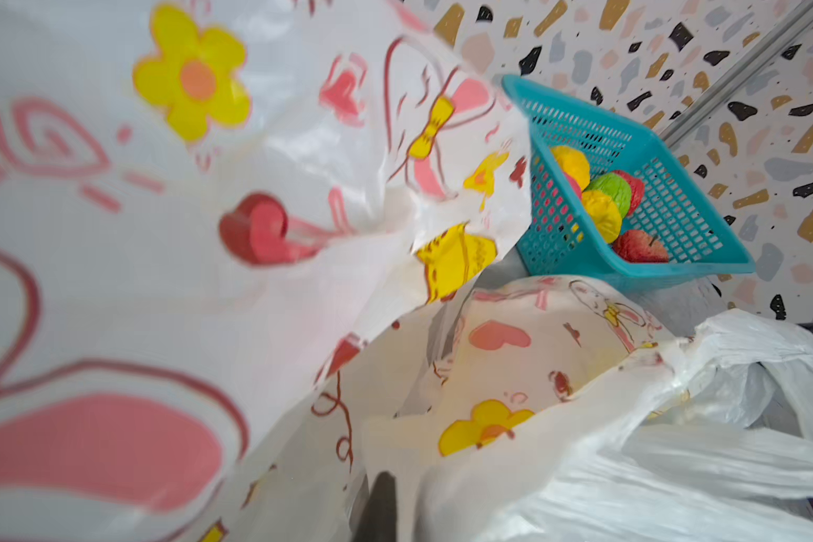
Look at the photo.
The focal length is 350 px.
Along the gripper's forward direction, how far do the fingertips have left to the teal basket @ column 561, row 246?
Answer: 27.3 centimeters.
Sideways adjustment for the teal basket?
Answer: Right 14.9 centimeters.
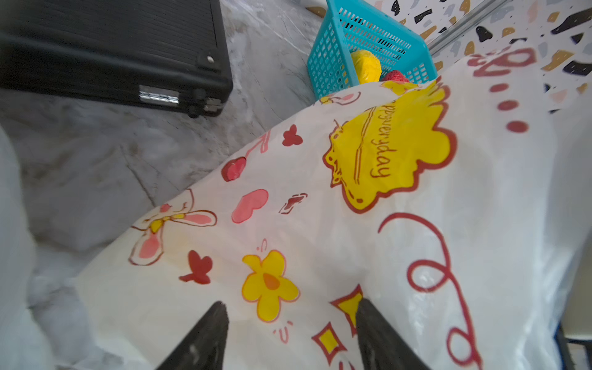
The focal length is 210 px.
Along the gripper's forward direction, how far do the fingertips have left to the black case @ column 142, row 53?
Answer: 14.6 centimeters.
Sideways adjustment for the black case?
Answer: Left 12.8 centimeters.
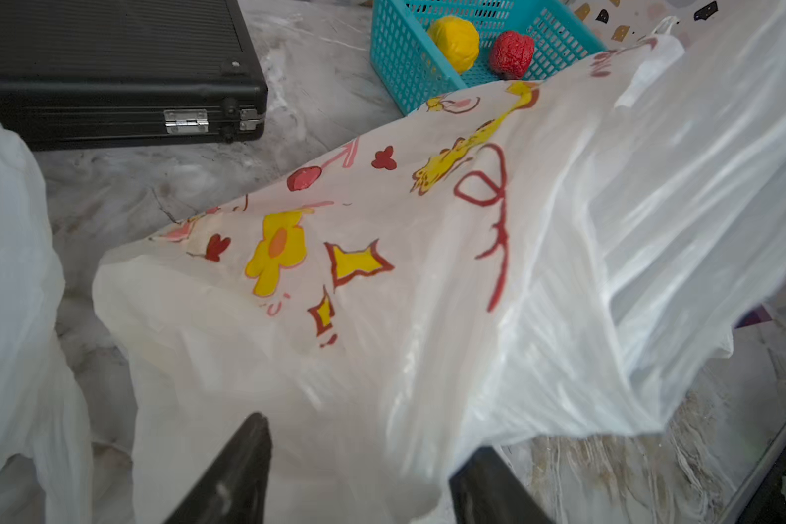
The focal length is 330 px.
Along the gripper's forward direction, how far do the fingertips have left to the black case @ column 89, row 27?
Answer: 22.9 centimeters.
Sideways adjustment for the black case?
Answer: Left 20.3 centimeters.
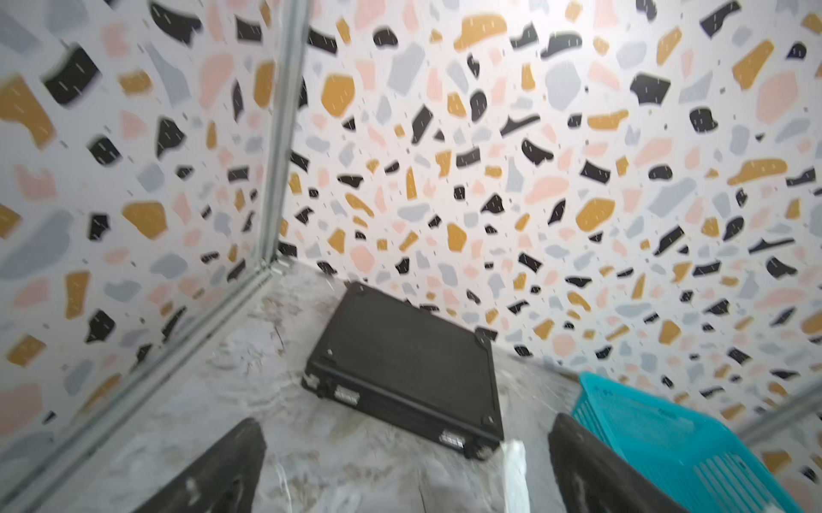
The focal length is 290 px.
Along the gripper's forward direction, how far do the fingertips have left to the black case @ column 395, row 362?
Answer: 25.1 centimeters.
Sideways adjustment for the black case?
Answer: Left 1.6 centimeters.
